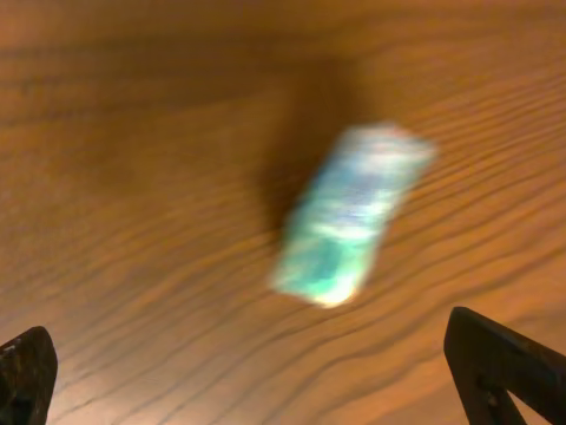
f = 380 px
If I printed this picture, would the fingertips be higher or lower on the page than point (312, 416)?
higher

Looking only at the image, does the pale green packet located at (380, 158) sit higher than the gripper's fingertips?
yes

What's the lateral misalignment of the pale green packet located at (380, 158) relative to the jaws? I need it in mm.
69 mm right

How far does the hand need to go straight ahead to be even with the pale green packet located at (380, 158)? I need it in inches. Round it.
4 in

